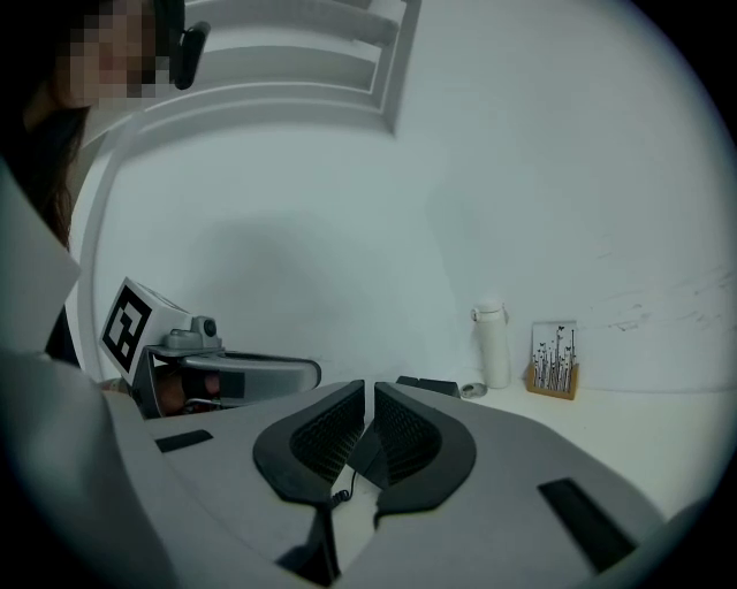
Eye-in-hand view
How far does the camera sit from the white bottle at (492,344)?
About 12.6 inches
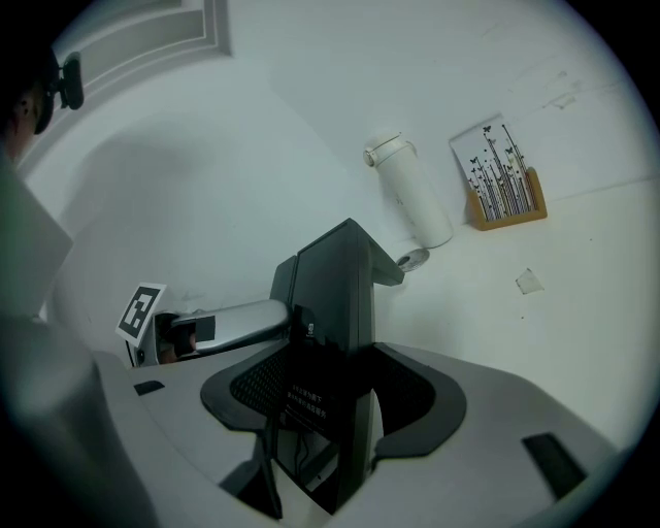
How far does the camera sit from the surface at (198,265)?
About 7.2 inches
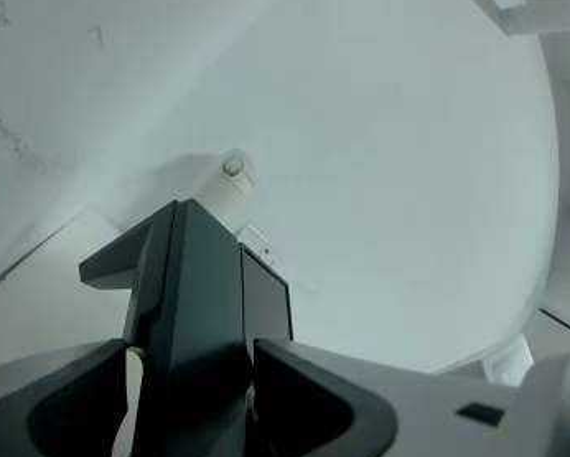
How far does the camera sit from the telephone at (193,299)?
About 3.8 inches
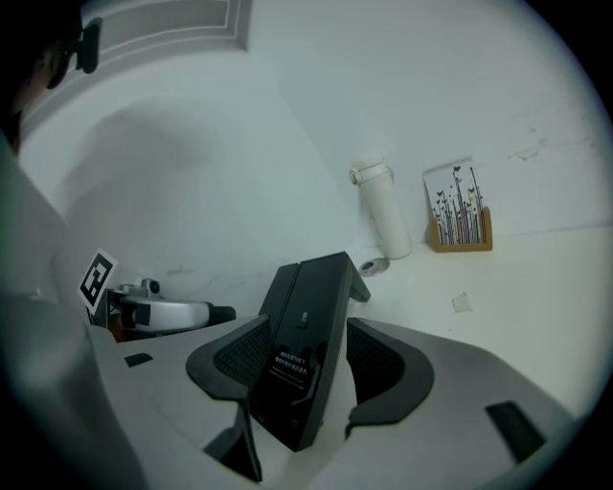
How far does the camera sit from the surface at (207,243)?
About 8.5 inches
